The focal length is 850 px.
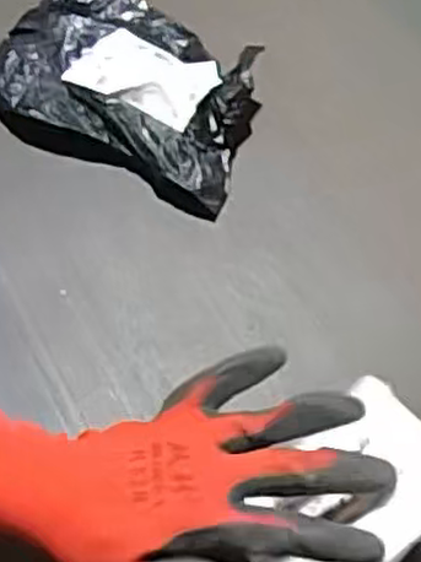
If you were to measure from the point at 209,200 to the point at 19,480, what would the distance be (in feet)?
0.91

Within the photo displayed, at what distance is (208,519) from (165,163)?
0.30 m

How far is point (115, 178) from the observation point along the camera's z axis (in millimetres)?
635

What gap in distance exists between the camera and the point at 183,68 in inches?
25.73

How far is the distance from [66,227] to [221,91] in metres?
0.16

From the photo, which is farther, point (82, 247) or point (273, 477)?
point (82, 247)

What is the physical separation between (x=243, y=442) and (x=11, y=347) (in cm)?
20.8

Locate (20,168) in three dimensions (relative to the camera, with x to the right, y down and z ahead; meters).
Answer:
(-0.145, -0.085, 0.633)

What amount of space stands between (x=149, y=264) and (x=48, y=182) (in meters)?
0.10

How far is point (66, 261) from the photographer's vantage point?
0.59 metres

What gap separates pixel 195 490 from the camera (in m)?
0.41

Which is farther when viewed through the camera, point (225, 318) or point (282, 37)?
point (282, 37)

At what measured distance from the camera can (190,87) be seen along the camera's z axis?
0.64 m

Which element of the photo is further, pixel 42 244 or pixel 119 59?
pixel 119 59

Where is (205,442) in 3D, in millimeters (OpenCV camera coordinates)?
(-3, 81, 428)

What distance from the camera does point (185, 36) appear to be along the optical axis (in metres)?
0.69

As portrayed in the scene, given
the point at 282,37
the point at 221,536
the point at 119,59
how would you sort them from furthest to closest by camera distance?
the point at 282,37
the point at 119,59
the point at 221,536

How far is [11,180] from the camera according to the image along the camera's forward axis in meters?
0.63

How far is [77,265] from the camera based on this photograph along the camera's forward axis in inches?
23.36

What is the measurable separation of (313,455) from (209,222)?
0.786 ft

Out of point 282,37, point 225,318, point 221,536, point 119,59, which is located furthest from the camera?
point 282,37

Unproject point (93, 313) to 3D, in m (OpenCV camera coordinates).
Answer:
(-0.081, 0.022, 0.581)

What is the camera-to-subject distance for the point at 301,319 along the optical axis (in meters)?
0.59
